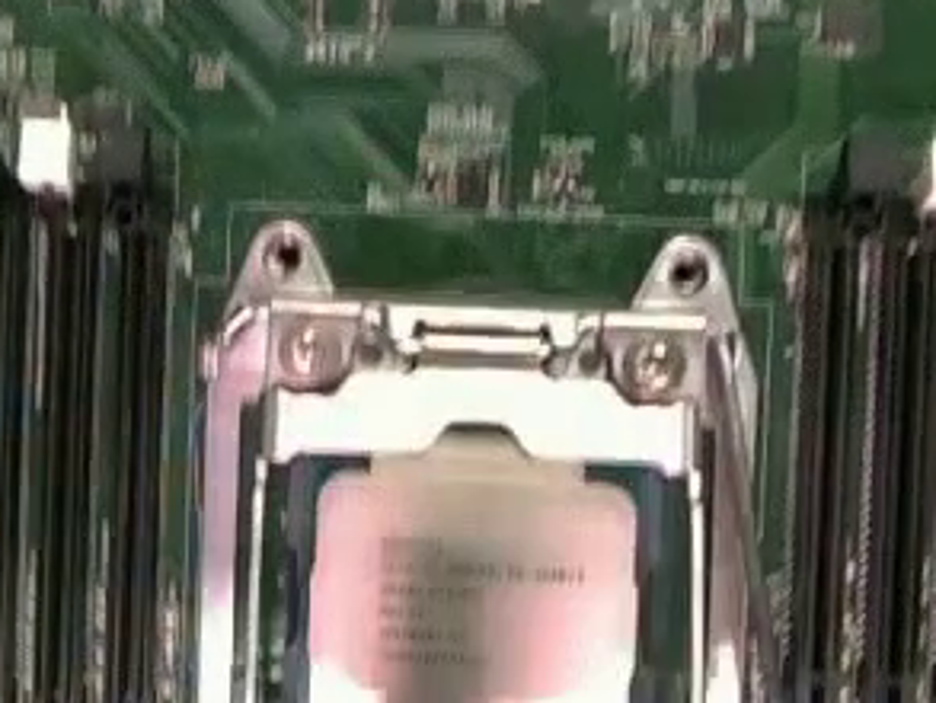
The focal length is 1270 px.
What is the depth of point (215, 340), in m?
0.18
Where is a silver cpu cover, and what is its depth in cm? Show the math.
Pixel: (471, 503)
Edges: (202, 559), (744, 577)
Span in the image = √((744 − 202)² + (577 − 559)²) = 542 px
Physical span ≈ 7.4 cm
Distance from the camera = focal length × physical span / span in the image = 1270 × 7.4 / 542 = 17.3 cm
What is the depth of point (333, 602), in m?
0.17
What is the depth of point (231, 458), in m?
0.17
